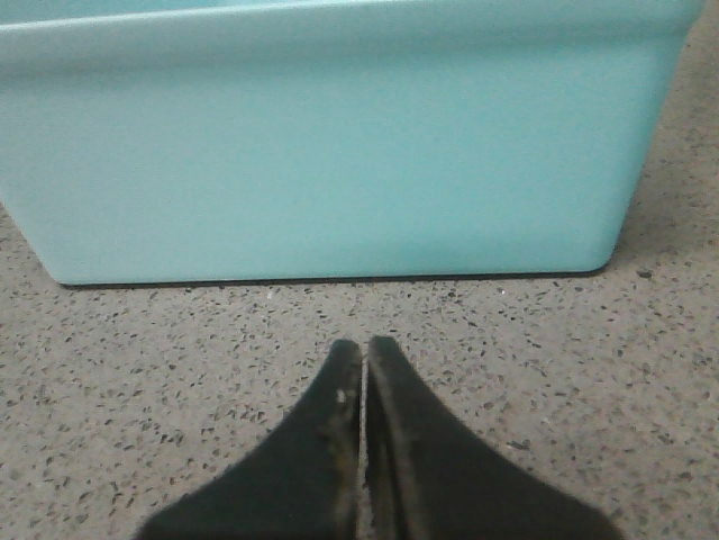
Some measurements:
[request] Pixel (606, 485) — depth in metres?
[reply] 0.149
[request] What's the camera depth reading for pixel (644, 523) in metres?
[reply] 0.141
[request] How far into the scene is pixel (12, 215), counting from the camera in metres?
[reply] 0.206
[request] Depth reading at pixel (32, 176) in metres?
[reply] 0.194
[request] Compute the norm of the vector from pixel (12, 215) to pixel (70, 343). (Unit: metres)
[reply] 0.052
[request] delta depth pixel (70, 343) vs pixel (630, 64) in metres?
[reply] 0.048
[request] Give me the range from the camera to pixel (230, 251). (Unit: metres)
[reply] 0.213
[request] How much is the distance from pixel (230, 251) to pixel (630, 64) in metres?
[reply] 0.147
